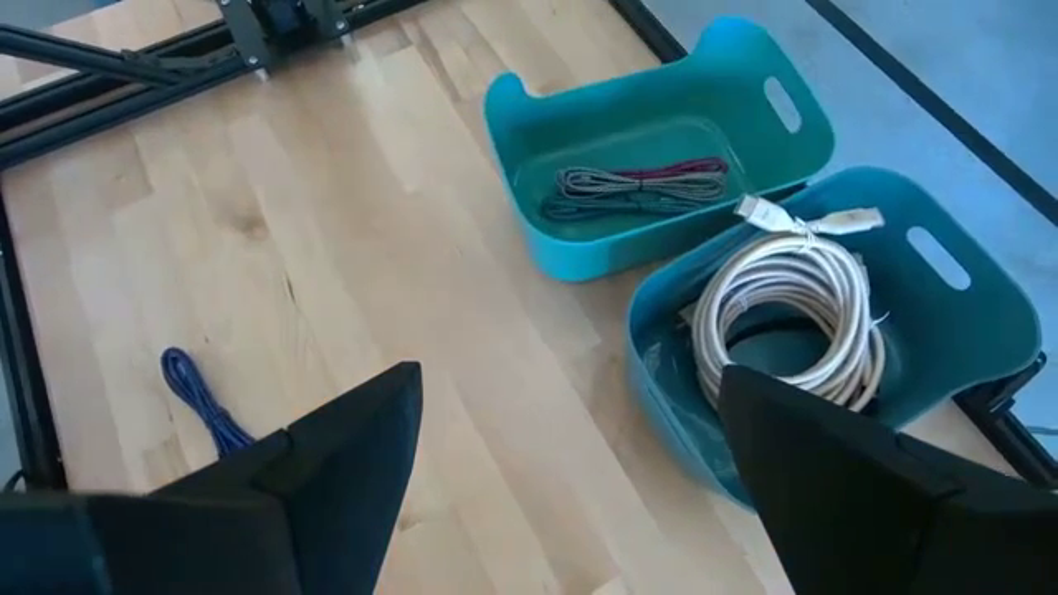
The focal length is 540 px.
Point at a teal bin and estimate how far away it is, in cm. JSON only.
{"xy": [688, 109], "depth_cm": 57.8}
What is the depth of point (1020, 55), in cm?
177.8
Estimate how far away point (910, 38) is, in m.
1.812
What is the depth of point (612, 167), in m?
0.569
